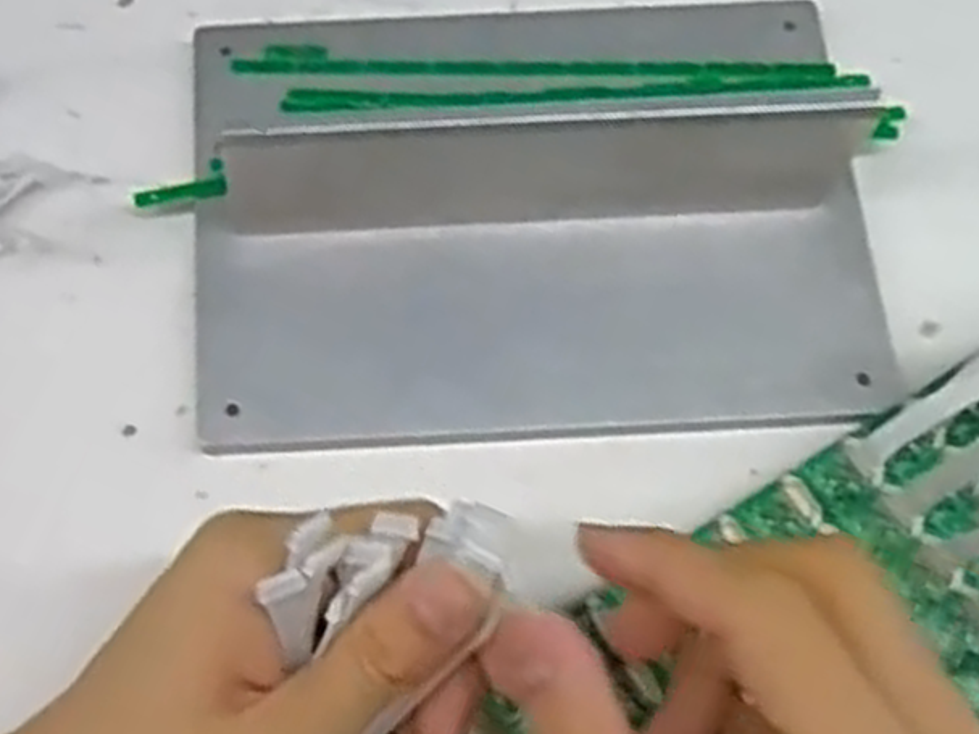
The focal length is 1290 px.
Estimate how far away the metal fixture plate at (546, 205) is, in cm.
37.0
